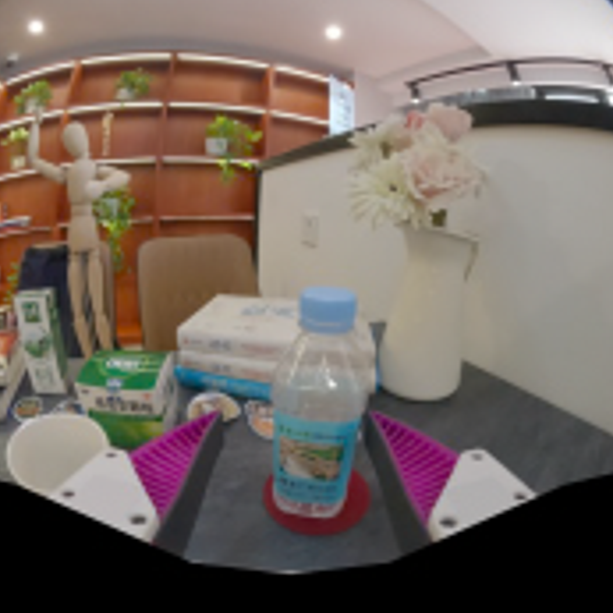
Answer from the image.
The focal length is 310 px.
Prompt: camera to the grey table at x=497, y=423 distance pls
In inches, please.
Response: 11.8in

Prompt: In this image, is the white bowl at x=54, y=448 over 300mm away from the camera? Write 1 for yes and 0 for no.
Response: 0

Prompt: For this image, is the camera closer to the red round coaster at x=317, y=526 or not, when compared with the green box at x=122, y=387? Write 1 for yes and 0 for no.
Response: 1

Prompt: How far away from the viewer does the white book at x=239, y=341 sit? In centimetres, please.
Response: 34.1cm

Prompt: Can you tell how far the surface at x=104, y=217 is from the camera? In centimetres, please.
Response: 166.7cm

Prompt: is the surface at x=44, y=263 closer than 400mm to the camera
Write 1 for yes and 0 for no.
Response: 0

